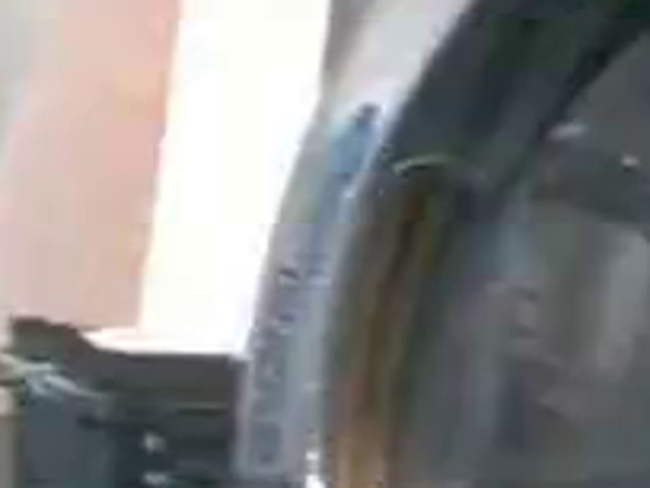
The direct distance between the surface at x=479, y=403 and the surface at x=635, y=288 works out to 87 mm.
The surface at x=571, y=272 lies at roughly 453 mm from the camera.
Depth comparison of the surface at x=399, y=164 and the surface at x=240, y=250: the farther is the surface at x=240, y=250.
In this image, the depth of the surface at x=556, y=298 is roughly 456 mm.
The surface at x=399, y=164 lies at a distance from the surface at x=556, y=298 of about 89 mm.
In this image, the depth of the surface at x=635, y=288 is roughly 438 mm.
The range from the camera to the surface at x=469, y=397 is 468 mm.
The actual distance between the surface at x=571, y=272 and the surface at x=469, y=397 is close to 72 mm.
